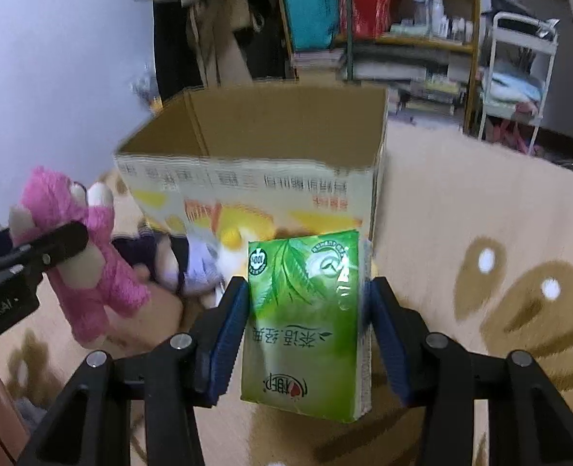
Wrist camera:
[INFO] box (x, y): (262, 139)
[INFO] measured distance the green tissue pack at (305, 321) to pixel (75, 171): 129cm.
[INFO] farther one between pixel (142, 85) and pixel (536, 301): Pixel (142, 85).
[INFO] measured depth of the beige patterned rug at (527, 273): 21cm.
